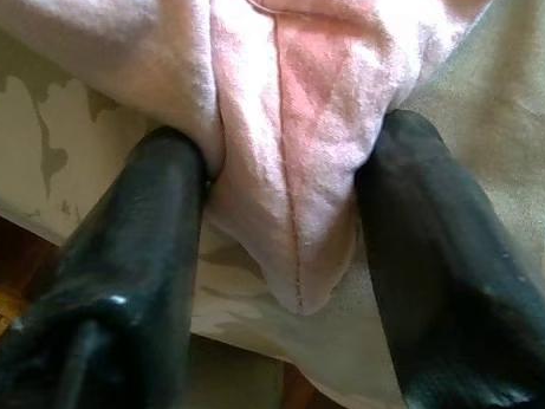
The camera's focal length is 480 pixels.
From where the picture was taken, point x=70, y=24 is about 6.5 cm away.
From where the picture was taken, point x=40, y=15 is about 6.3 cm away.
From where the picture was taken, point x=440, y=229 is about 6.3 cm away.
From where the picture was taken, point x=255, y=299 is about 10.8 cm away.
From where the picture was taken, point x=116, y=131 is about 9.1 cm away.
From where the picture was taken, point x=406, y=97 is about 8.5 cm away.
